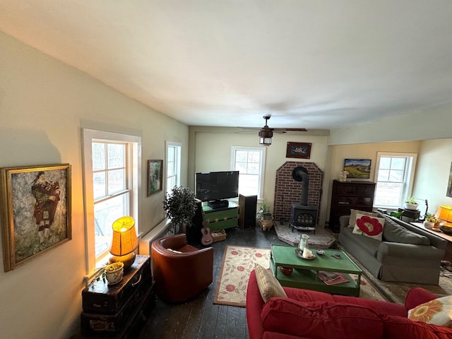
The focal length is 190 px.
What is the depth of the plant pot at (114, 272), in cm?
177.2
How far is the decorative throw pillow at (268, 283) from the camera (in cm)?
166.0
